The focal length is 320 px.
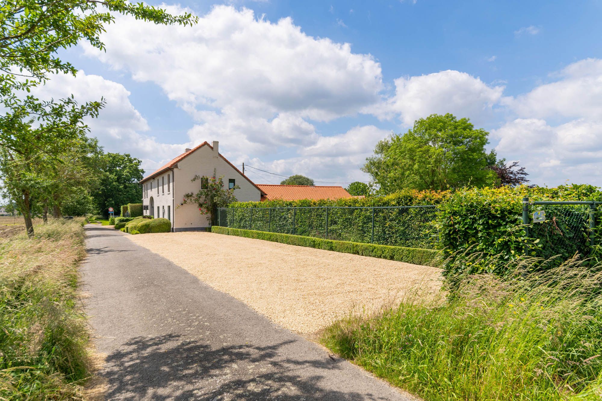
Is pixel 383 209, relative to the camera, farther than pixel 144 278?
Yes

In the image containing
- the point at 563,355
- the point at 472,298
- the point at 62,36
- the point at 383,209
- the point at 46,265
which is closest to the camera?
the point at 563,355

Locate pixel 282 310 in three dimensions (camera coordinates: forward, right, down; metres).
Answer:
(5.97, -0.35, 2.08)

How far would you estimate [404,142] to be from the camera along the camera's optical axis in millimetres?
36094

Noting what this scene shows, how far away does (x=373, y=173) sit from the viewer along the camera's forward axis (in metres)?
46.2

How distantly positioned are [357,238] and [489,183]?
26775 millimetres

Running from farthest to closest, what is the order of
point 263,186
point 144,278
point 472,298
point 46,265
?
point 263,186, point 144,278, point 46,265, point 472,298

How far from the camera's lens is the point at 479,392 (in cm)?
299

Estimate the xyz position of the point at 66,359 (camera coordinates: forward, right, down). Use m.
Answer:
(3.53, -2.63, 1.78)

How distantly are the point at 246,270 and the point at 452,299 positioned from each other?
655cm

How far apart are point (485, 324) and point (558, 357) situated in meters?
0.68

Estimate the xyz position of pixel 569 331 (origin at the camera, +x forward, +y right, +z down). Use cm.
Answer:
(338, 287, 141)

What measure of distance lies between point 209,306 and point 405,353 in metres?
3.91

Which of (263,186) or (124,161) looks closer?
(263,186)

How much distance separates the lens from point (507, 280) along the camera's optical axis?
4.82 m

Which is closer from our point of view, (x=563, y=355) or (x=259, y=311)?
(x=563, y=355)

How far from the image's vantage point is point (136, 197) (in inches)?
2147

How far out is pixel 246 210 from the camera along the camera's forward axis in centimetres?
2316

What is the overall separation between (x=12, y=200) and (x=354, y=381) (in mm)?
17172

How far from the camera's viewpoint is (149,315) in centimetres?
565

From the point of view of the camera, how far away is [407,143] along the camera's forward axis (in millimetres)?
35125

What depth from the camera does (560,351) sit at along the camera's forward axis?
3.33 m

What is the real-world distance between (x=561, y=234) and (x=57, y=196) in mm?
23886
